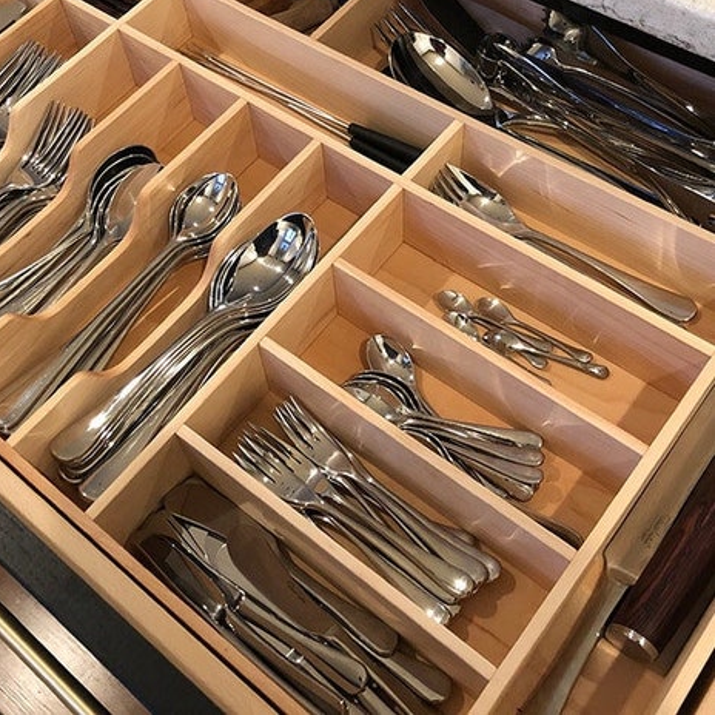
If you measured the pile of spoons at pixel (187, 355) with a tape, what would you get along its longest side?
Looks like 0.228 metres.
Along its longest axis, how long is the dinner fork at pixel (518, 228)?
Approximately 0.194 metres.
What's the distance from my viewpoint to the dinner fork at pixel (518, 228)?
Close to 0.981 metres.
